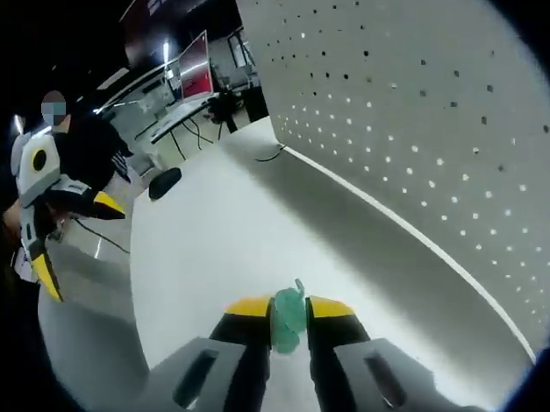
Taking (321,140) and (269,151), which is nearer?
(321,140)

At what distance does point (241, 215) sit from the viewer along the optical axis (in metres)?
0.266

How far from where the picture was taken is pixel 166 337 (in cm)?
15.9

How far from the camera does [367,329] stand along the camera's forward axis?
12.6 cm

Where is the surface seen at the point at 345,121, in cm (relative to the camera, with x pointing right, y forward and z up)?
(7.5, 17.8, 9.4)

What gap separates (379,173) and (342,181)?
8.2cm

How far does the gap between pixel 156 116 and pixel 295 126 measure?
6.084 meters

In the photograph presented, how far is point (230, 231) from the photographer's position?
0.818 ft

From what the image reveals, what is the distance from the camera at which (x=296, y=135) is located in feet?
0.941

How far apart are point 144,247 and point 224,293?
0.686 feet

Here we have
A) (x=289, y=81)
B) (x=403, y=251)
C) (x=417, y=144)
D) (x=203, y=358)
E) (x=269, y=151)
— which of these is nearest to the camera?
(x=203, y=358)

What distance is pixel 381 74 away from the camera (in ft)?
0.344

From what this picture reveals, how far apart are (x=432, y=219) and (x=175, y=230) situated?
359mm

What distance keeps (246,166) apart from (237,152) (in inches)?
2.91

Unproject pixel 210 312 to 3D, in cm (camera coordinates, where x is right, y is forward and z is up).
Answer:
(-7.5, 17.5, -11.9)

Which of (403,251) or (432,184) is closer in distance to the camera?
(432,184)

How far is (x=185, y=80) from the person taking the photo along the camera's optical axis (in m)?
0.592

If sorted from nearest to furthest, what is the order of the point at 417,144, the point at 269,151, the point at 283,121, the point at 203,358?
the point at 203,358, the point at 417,144, the point at 283,121, the point at 269,151

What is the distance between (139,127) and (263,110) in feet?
14.526

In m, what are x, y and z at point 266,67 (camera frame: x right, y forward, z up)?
(-0.018, 0.230, 0.217)

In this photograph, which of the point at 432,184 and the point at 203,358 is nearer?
the point at 203,358

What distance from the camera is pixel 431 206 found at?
0.132 m

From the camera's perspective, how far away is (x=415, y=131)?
0.111 metres
